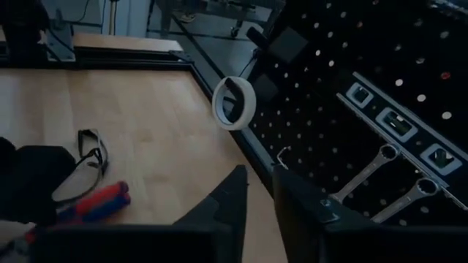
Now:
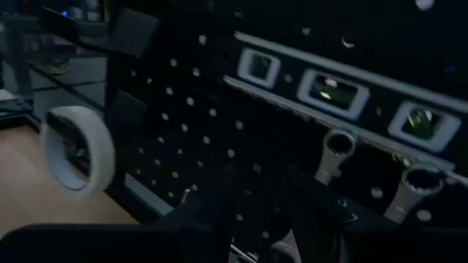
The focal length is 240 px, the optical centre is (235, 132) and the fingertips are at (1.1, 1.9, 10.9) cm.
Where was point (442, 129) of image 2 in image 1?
[450, 164]
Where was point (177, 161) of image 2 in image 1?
[284, 129]
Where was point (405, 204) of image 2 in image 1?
[413, 197]
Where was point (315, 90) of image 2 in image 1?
[387, 119]
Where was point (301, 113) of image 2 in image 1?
[374, 128]
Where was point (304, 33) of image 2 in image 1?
[396, 84]
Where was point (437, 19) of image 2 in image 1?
out of view
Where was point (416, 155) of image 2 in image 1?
[430, 173]
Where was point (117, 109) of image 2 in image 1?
[259, 86]
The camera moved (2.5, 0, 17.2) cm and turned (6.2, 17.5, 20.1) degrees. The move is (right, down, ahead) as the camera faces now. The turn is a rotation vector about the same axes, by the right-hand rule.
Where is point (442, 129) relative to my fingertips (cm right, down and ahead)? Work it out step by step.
Match in image 1: (450, 164)
Lens distortion: small
Corrected for the turn = (450, 164) rotated by (-6.2, -17.5, -20.1) degrees = (347, 131)
Disparity in x = 347 − 442 = -95 px
Pixels from centre = 347 − 235 = 112 px
Depth = (focal length × move right − pixels from centre × move ahead) ÷ disparity = (240 × 2.5 − 112 × 17.2) ÷ (-95) = (600 − 1926.4) ÷ (-95) = -1326.4 ÷ (-95) = 14.0 cm
Right of the camera = (x − centre x) × depth ÷ focal length = (442 − 235) × 14.0 ÷ 240 = 12.1 cm
Down from the camera = (y − centre y) × depth ÷ focal length = (129 − 132) × 14.0 ÷ 240 = -0.2 cm
From the fingertips = (right, down, depth) − fingertips = (12.1, -0.2, 14.0) − (1.1, 1.9, 10.9) = (11.0, -2.1, 3.1) cm
Is that point where the fingertips would close? no
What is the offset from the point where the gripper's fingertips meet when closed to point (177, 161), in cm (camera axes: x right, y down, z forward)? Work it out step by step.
Match in image 1: (284, 129)
Lens distortion: small
Corrected for the turn = (284, 129) rotated by (-6.2, -17.5, -20.1) degrees = (212, 151)
Disparity in x = 212 − 177 = 35 px
Pixels from centre = 212 − 235 = -23 px
Depth = (focal length × move right − pixels from centre × move ahead) ÷ disparity = (240 × 2.5 − (-23) × 17.2) ÷ 35 = (600 − (-395.6)) ÷ 35 = 995.6 ÷ 35 = 28.4 cm
Right of the camera = (x − centre x) × depth ÷ focal length = (177 − 235) × 28.4 ÷ 240 = -6.9 cm
Down from the camera = (y − centre y) × depth ÷ focal length = (161 − 132) × 28.4 ÷ 240 = 3.4 cm
From the fingertips = (right, down, depth) − fingertips = (-6.9, 3.4, 28.4) − (1.1, 1.9, 10.9) = (-8.0, 1.5, 17.5) cm
Is that point where the fingertips would close? no
